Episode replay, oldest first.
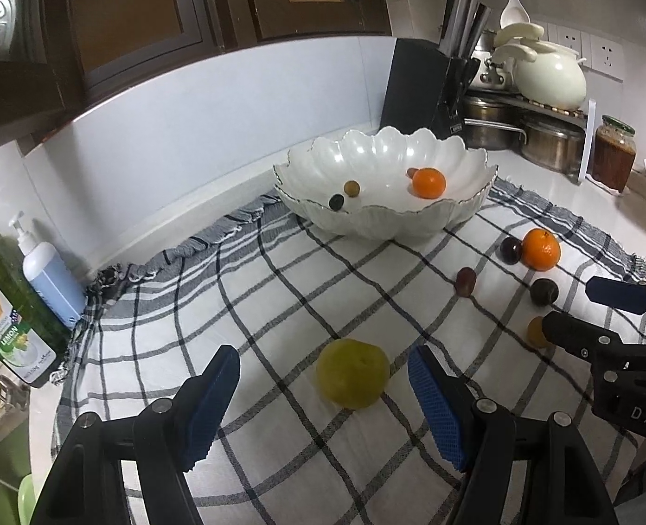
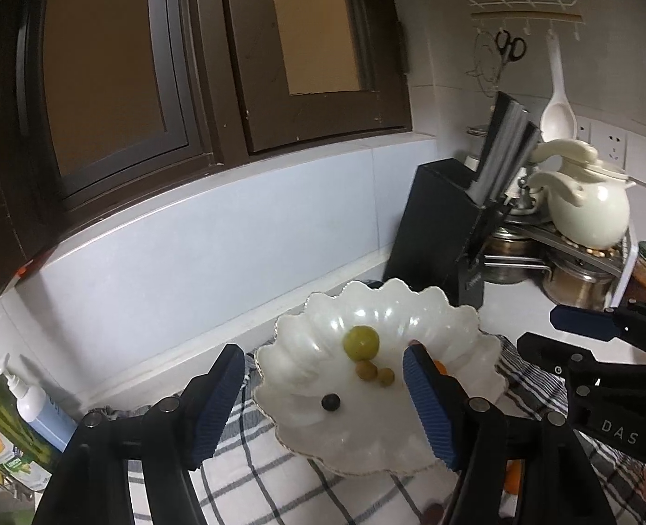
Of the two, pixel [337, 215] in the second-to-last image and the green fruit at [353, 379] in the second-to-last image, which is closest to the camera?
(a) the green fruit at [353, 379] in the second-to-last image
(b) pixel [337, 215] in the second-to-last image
a

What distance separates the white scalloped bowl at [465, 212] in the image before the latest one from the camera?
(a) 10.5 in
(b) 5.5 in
a

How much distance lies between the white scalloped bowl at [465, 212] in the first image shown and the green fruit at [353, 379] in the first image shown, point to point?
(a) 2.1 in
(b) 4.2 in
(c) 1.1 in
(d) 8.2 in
d

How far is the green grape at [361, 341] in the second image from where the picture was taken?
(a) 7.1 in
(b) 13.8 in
b

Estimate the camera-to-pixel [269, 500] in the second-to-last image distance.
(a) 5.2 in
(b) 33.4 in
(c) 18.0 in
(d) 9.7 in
a

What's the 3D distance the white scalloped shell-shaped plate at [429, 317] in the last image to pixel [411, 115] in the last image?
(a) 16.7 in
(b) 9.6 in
a

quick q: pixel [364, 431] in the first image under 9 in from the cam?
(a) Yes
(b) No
a

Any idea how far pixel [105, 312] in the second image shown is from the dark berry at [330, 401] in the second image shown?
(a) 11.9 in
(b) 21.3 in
a

